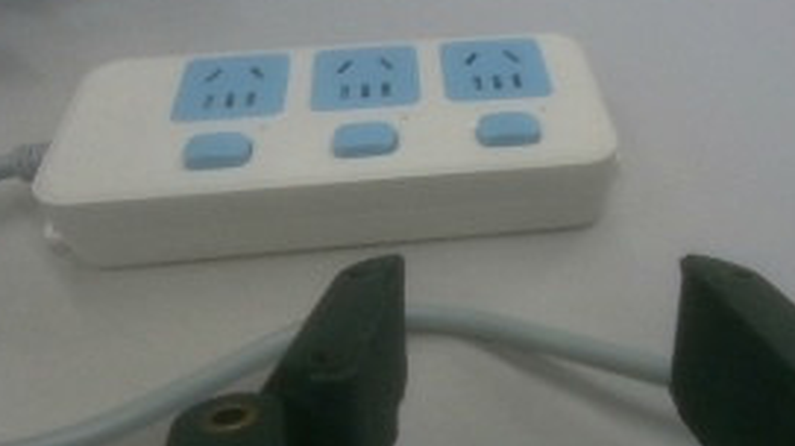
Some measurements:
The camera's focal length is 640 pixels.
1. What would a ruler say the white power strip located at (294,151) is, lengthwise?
It measures roughly 6.4 inches.
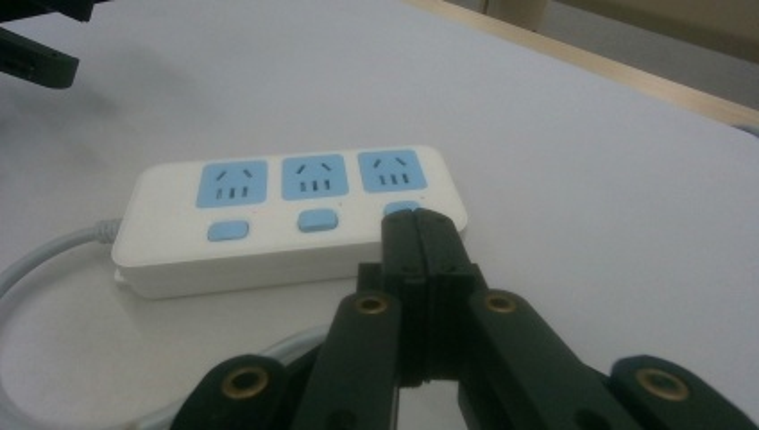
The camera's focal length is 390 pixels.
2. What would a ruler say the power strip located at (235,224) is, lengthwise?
It measures roughly 6.4 inches.
